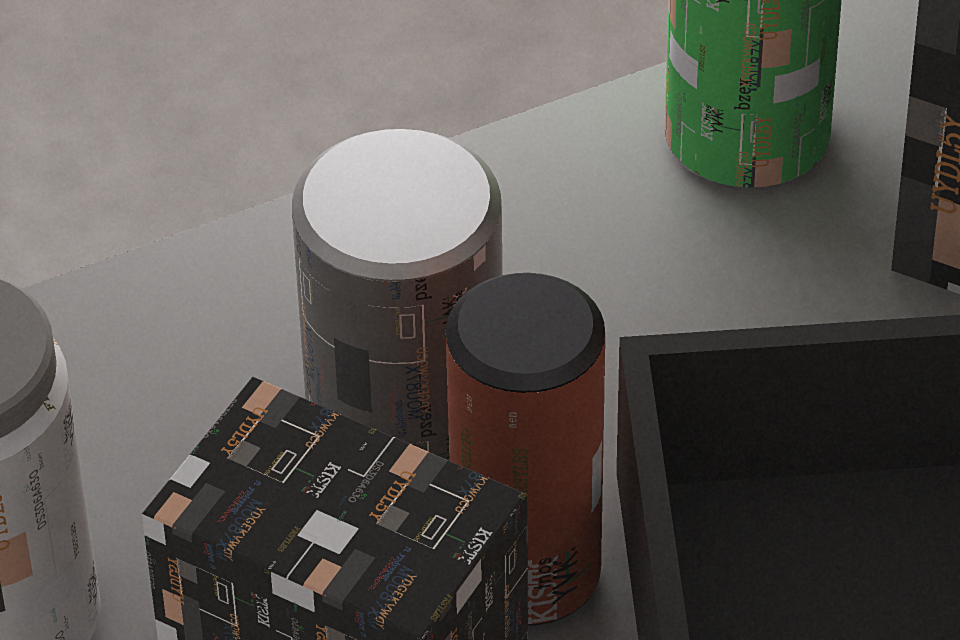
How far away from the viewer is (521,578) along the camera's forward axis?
113.9 cm

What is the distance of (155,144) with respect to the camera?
2774mm

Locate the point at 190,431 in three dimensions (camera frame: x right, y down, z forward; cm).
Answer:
(-10.8, 4.1, 136.3)

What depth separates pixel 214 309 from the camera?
1404 mm

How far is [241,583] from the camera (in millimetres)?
1108

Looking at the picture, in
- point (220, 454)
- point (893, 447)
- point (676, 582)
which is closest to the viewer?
point (220, 454)

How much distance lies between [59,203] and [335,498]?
164.9cm

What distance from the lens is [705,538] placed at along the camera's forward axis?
132.1 cm

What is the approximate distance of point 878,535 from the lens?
1321 millimetres

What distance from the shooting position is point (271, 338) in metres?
1.393

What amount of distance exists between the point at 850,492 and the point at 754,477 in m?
0.035

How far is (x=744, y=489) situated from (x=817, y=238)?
13.3 centimetres

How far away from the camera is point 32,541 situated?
48.21 inches

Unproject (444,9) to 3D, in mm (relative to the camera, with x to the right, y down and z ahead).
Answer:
(-28, -243, 2870)

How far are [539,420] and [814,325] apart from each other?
0.131 metres

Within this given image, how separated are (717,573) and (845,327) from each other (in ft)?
0.328

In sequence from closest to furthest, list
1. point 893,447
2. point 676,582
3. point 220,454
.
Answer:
point 220,454 < point 676,582 < point 893,447

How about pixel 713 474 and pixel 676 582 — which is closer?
pixel 676 582

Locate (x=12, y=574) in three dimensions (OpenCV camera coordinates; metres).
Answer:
(-0.157, 0.085, 1.230)

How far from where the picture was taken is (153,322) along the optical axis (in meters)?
1.400

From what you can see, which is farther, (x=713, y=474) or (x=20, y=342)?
(x=713, y=474)

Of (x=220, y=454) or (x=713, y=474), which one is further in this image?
(x=713, y=474)
